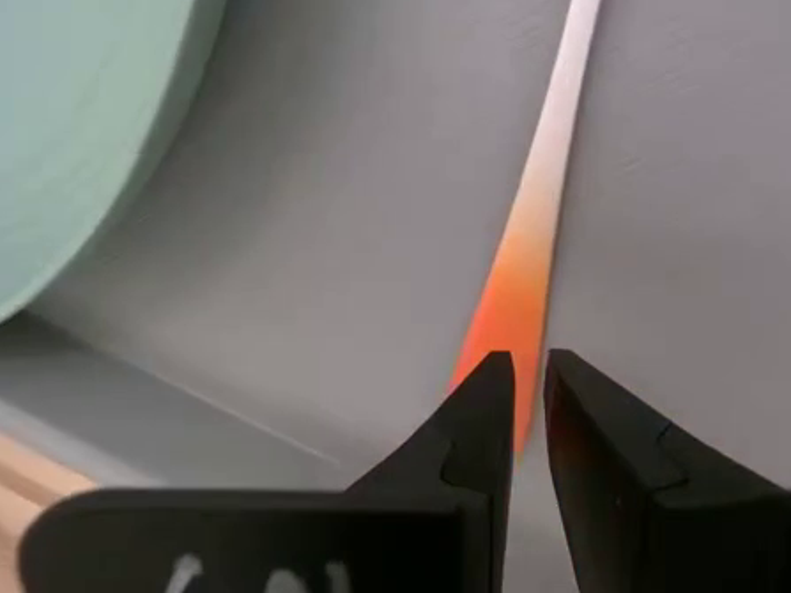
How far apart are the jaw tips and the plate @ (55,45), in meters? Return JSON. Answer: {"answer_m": 0.138}
